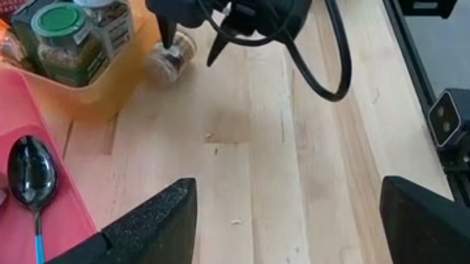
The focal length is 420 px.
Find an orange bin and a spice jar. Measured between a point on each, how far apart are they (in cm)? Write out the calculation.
Orange bin: pixel (90, 102), depth ≈ 39.2 cm
Spice jar: pixel (71, 49), depth ≈ 36.4 cm
Gap across the image ≈ 4.6 cm
Depth gap = 39.2 − 36.4 = 2.8 cm
Distance = √(gap across the image² + depth gap²) = √(4.6² + 2.8²) = 5.4 cm
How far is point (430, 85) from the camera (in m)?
0.47
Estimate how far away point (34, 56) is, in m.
0.40
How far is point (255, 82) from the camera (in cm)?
46.8
